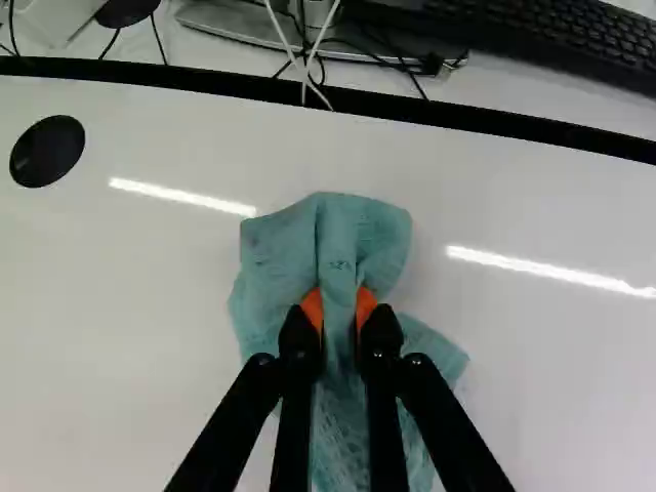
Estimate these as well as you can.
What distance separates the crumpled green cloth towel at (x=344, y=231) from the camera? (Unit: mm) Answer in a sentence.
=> It's 182 mm away.
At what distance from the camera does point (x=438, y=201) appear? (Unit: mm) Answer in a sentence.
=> Its depth is about 237 mm.
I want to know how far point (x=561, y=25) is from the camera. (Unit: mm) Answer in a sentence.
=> I'd say 248 mm.
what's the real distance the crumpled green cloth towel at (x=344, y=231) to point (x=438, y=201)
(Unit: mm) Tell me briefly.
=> About 112 mm.
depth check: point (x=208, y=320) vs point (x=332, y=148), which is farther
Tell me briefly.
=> Farther: point (x=332, y=148)
